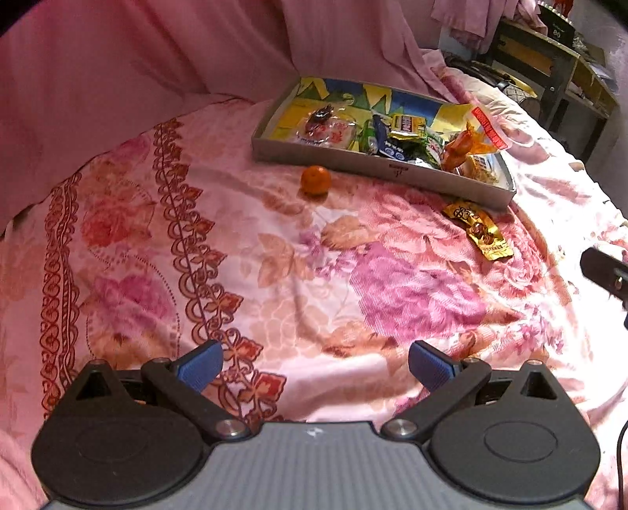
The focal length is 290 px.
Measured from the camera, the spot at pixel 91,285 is 221 mm away.
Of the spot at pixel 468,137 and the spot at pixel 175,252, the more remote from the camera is the spot at pixel 468,137.
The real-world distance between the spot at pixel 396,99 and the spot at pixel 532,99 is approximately 423 mm.
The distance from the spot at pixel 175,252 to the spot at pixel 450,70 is 706 mm.
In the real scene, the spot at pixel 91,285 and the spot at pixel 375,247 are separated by 285 mm, point to point.
